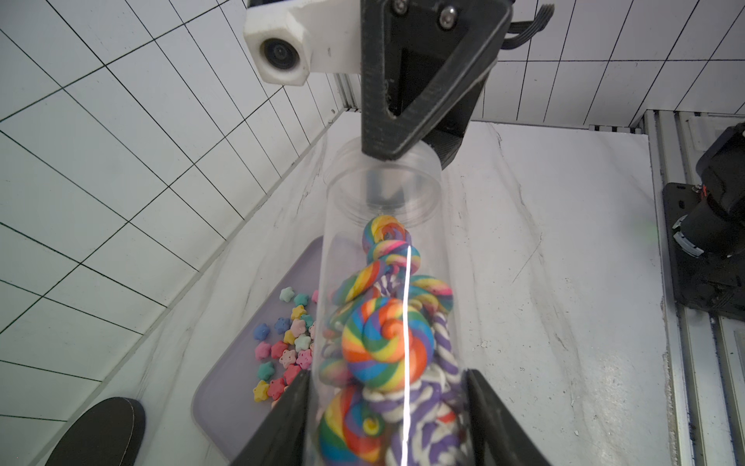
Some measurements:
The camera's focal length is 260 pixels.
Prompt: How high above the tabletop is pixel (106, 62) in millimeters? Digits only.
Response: 281

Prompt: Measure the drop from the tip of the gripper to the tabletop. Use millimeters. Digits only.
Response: 254

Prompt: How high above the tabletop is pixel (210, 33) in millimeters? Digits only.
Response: 256

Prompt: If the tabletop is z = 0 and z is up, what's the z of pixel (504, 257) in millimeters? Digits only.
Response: 0

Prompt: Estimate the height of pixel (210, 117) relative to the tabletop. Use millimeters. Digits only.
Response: 162

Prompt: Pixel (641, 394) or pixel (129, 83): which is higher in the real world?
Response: pixel (129, 83)

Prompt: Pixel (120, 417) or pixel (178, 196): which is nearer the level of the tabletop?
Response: pixel (120, 417)

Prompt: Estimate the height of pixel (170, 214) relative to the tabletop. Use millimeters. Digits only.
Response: 90

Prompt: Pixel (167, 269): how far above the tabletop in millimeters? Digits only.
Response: 27

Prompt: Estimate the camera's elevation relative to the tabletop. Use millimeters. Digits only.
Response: 359

